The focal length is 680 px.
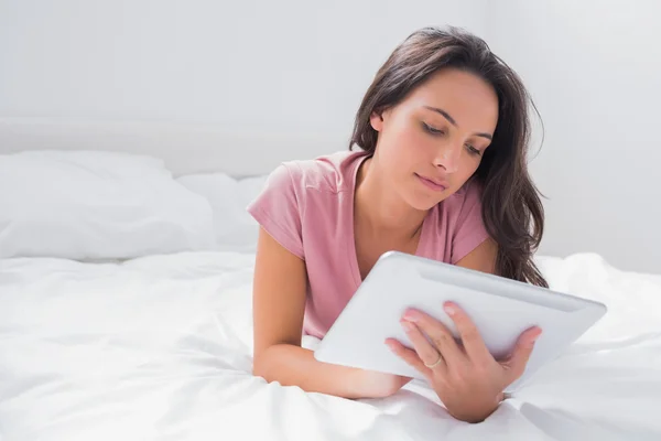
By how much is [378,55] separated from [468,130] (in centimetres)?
226

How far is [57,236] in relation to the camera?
200cm

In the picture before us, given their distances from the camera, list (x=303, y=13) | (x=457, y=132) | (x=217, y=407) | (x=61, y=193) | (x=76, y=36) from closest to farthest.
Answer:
(x=217, y=407) < (x=457, y=132) < (x=61, y=193) < (x=76, y=36) < (x=303, y=13)

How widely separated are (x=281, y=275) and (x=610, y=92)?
2.37 metres

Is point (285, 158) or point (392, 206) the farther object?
point (285, 158)

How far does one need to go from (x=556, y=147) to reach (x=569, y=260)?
145 centimetres

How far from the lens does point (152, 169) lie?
2.46 metres

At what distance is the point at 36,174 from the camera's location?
6.96 feet

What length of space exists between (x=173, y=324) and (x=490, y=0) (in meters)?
2.82

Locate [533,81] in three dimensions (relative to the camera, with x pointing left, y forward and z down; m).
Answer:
(-1.03, 3.46, -0.71)

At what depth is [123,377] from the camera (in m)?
1.05

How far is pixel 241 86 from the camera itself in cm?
290

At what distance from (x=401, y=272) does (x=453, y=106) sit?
0.44 meters

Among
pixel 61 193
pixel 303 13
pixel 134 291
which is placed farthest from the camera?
pixel 303 13

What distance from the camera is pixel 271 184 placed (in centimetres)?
126

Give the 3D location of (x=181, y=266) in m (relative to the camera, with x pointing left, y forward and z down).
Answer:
(0.42, 1.94, 0.13)

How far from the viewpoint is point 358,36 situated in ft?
10.5

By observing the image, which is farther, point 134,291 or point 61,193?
point 61,193

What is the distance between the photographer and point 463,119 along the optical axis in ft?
3.61

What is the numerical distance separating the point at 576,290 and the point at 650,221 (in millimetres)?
1321

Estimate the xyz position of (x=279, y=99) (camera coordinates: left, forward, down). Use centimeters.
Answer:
(22, 299, -53)

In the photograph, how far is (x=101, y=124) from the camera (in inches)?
100

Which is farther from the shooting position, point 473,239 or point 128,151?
point 128,151
